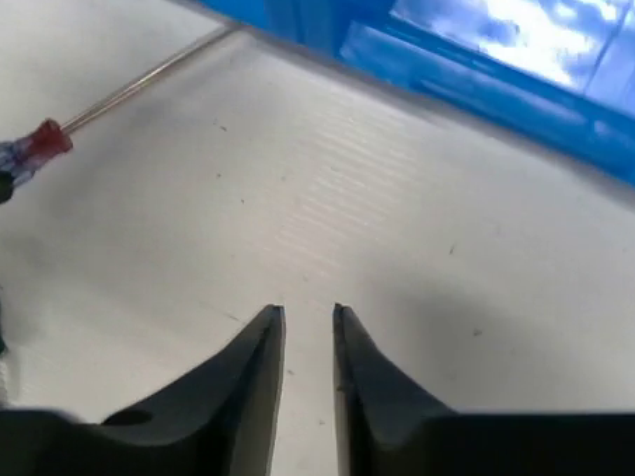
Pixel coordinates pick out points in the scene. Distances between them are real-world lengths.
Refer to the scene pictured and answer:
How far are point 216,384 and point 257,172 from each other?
0.181 m

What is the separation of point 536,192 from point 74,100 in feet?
0.740

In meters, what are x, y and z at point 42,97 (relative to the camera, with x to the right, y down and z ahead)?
(-0.140, -0.072, 0.285)

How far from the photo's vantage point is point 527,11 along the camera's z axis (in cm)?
21.0

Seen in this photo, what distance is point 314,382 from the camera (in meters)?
0.284

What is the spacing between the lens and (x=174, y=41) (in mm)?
257

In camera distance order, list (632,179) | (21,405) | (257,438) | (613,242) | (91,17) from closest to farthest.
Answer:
(257,438), (632,179), (613,242), (91,17), (21,405)

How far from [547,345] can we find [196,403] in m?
0.204

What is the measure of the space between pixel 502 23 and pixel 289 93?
9.3cm

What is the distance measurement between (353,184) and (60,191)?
16.1 centimetres

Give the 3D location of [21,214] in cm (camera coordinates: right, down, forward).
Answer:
(-16.5, -1.3, 30.9)

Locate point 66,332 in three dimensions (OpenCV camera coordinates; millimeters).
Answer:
(-148, 56, 324)

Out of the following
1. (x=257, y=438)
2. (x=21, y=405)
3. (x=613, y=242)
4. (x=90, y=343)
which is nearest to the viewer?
(x=257, y=438)

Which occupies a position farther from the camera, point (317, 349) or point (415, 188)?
point (317, 349)

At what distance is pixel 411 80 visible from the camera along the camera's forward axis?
183mm

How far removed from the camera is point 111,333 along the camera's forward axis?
0.314 m

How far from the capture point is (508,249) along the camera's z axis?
0.781ft

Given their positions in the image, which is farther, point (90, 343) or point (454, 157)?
point (90, 343)

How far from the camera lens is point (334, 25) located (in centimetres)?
17.0

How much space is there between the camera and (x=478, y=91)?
0.179m

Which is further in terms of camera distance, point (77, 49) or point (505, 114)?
point (77, 49)

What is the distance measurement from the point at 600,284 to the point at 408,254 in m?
0.083

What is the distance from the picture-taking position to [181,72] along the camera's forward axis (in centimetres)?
26.0
